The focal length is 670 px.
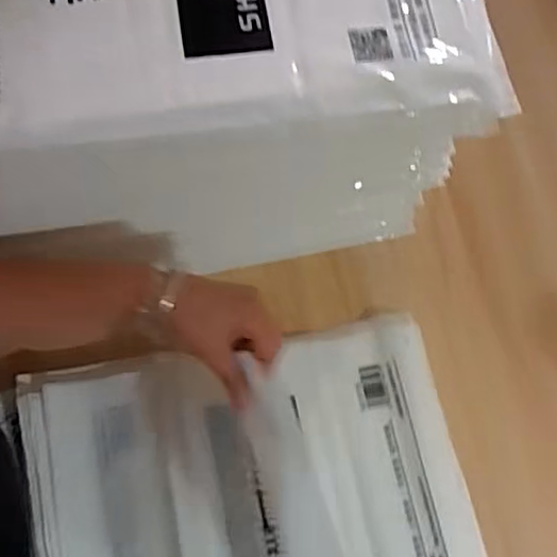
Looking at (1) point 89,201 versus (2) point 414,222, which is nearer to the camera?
(1) point 89,201

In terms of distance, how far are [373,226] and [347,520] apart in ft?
0.868

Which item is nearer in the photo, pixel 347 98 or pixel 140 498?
pixel 347 98

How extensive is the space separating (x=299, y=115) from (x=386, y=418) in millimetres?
310

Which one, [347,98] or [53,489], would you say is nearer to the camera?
[347,98]

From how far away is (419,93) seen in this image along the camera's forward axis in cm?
39.3

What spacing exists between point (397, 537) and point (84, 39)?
44.7 cm

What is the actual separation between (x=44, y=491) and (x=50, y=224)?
0.692ft

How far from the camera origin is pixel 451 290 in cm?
66.5

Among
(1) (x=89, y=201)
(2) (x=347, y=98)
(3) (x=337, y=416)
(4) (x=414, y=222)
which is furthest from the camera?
(4) (x=414, y=222)

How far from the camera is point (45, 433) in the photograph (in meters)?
0.529

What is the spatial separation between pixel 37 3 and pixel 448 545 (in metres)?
0.499

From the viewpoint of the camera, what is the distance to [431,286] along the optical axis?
0.665 metres

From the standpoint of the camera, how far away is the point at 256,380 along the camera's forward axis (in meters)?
0.478

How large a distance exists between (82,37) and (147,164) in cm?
8.2

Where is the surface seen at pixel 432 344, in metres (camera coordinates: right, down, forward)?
(0.146, 0.065, 0.656)

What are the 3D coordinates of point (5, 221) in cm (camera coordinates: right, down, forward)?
(-19.6, -4.0, 47.0)

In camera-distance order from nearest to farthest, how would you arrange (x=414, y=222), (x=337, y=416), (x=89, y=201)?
(x=89, y=201) < (x=337, y=416) < (x=414, y=222)

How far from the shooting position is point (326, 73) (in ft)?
1.298

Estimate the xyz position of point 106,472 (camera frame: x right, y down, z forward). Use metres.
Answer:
(-0.139, 0.156, 0.525)

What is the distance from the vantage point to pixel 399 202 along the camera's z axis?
1.990ft

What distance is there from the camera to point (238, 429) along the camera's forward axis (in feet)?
1.758

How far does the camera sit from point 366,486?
57.5 cm
